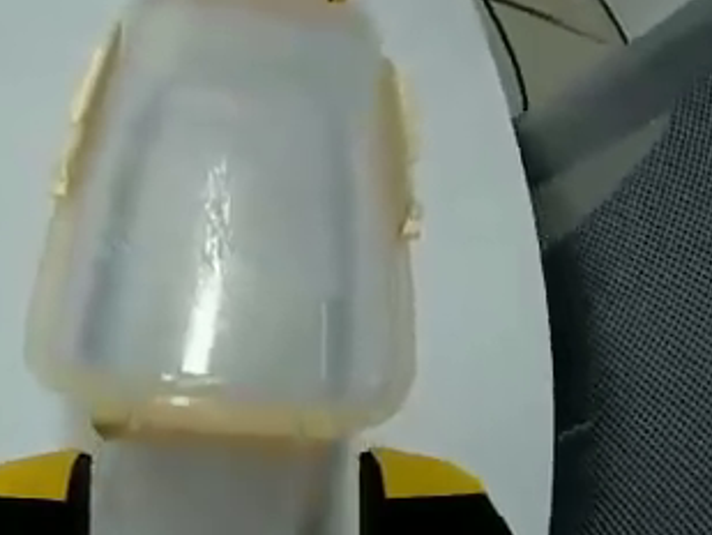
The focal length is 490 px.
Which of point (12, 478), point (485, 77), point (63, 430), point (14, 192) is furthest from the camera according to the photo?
point (485, 77)

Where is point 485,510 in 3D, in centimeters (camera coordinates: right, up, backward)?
(2.8, -4.8, -8.7)

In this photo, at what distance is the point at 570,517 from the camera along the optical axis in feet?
0.767

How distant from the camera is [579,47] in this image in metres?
1.895

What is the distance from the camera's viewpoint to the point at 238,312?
7.12 inches

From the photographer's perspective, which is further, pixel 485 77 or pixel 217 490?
pixel 485 77

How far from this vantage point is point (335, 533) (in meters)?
0.177

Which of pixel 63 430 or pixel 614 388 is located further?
pixel 614 388

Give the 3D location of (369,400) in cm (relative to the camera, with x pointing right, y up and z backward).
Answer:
(0.7, -5.3, -19.1)

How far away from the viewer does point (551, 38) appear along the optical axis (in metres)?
1.849

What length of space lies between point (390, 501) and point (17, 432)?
152mm

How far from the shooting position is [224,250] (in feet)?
0.615

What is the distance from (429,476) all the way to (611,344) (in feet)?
0.656

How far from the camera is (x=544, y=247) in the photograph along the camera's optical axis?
0.295m

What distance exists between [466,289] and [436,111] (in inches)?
4.48

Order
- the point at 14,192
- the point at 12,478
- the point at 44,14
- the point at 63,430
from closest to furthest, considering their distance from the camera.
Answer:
the point at 12,478
the point at 63,430
the point at 14,192
the point at 44,14

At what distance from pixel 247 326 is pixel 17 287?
0.104m

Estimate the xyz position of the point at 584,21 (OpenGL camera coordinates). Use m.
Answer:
(1.210, 1.152, -2.027)

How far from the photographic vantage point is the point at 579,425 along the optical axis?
25.2 centimetres

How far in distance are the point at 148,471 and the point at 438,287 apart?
0.504 ft

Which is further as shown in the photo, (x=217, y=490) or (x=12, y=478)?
(x=217, y=490)

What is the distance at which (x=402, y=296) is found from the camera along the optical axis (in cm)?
21.8

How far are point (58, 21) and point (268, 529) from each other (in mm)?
304
